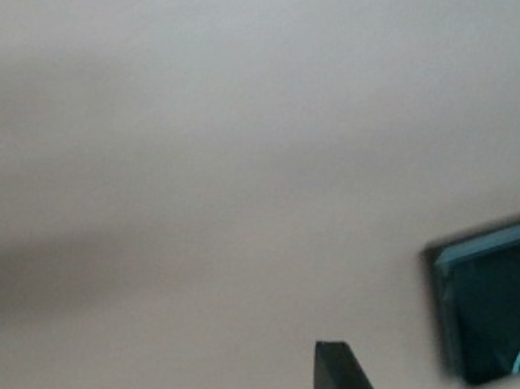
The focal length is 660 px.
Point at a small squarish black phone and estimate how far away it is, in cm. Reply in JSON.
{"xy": [500, 297], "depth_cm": 34.6}
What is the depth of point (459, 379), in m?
0.35
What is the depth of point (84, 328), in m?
0.32
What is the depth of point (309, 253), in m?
0.34
